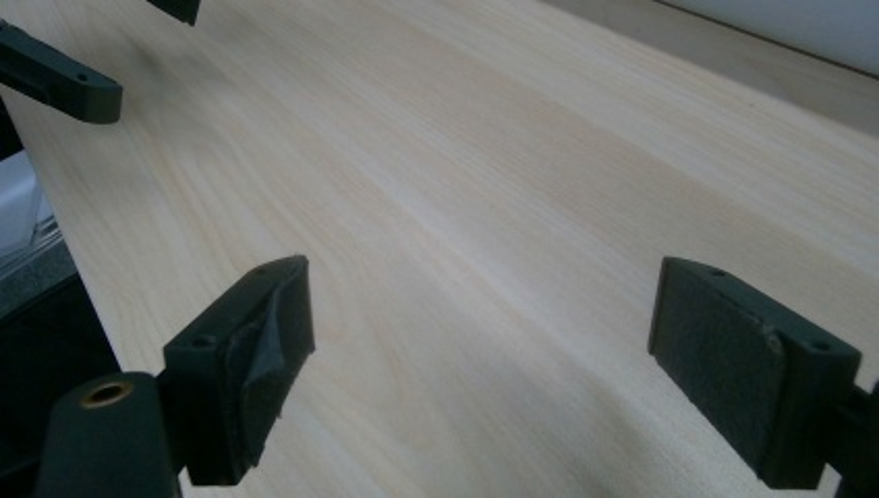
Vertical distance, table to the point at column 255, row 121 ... 0.000 metres.
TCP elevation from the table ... 0.035 metres.
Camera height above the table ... 0.134 metres.
